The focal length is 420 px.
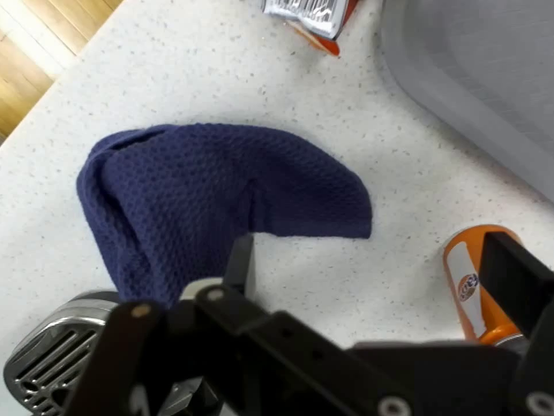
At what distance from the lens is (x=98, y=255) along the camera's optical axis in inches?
14.72

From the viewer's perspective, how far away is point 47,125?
315mm

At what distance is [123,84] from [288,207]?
5.59 inches

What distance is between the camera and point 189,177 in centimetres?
24.2

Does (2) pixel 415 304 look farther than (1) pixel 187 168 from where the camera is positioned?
Yes

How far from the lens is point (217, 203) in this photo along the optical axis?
0.846 ft

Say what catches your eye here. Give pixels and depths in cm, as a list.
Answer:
- navy cloth (187, 190): 24.3 cm
- orange can (460, 271): 27.9 cm

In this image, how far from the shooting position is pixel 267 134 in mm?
251

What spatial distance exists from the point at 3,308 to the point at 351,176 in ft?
1.237

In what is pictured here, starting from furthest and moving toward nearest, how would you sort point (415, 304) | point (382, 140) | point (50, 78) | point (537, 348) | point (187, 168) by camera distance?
point (50, 78)
point (415, 304)
point (382, 140)
point (187, 168)
point (537, 348)

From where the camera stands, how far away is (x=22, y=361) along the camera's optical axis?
0.399m

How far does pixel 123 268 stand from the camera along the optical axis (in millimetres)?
264

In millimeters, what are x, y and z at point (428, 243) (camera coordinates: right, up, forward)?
(115, -27, 318)

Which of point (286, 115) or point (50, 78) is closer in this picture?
point (286, 115)

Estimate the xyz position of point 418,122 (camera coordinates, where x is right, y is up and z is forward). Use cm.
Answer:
(9.2, 5.6, 27.2)

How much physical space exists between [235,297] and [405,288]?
10.42 inches

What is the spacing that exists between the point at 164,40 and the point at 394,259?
9.00 inches

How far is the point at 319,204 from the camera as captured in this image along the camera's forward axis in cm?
30.2
